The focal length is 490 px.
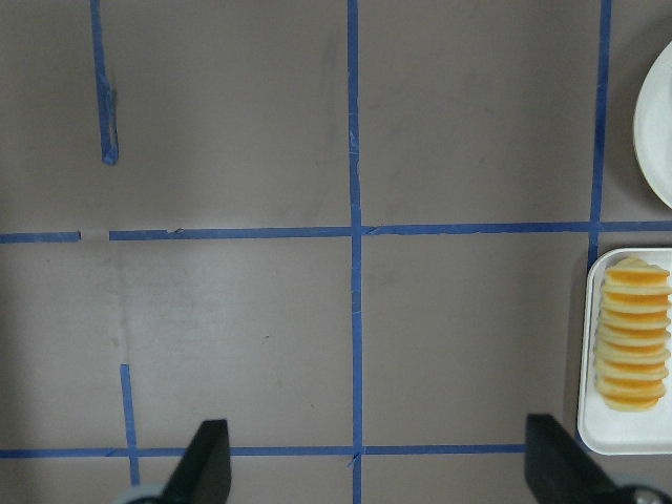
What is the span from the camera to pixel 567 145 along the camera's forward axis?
473mm

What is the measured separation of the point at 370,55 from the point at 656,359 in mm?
399

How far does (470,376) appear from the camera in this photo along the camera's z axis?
20.20 inches

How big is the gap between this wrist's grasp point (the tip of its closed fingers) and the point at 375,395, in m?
0.371

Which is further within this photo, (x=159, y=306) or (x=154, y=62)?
(x=159, y=306)

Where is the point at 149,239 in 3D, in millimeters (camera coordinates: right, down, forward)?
(-190, -12, 493)

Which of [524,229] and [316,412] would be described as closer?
[524,229]

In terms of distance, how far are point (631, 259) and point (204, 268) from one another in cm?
42.2

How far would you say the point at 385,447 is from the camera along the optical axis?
52.7 centimetres

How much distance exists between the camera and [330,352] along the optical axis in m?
0.511

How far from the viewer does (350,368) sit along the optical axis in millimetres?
513

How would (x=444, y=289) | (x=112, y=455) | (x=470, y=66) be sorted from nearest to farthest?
(x=470, y=66) → (x=444, y=289) → (x=112, y=455)

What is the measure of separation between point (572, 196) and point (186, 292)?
0.399m

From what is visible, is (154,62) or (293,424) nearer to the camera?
(154,62)

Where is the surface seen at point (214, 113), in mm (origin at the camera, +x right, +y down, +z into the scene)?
(-119, -134, 472)

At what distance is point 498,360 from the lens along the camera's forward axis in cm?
51.0

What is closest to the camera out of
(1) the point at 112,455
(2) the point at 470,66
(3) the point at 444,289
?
(2) the point at 470,66

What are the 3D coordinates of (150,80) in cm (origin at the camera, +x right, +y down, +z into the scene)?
(-18.0, -16.5, 46.7)

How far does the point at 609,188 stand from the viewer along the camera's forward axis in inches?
18.88

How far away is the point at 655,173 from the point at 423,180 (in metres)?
0.220

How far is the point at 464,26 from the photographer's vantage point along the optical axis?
456 mm

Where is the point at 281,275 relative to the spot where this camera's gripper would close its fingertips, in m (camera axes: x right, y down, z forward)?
(-0.069, -0.034, 0.338)

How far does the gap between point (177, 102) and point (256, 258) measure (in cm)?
16.9

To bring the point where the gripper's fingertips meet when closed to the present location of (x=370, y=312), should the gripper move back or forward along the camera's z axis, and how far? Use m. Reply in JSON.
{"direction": "forward", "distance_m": 0.343}

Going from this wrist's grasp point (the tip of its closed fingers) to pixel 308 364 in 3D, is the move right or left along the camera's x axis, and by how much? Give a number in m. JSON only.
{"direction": "left", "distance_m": 0.043}

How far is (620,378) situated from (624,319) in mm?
59

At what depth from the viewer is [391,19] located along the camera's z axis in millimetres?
456
